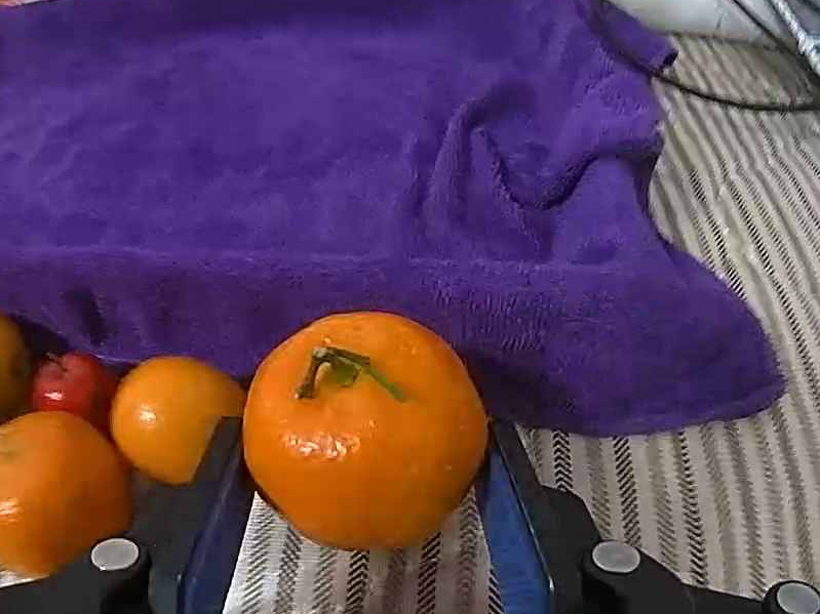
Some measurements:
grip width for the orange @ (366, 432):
4.1 cm
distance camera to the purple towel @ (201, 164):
23.3 cm
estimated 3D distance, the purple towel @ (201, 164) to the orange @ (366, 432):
16.4 cm
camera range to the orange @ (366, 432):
9.7 cm
